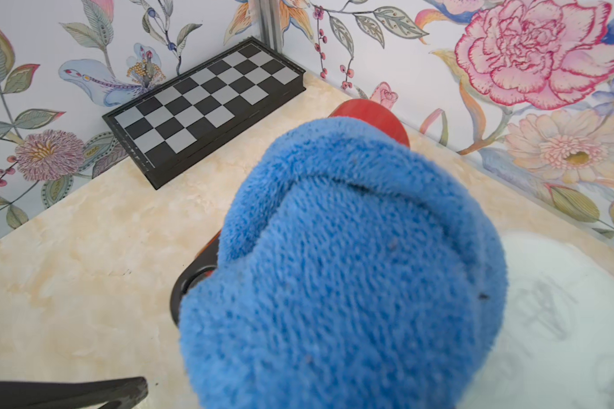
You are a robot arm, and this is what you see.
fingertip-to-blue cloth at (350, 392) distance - 4.7cm
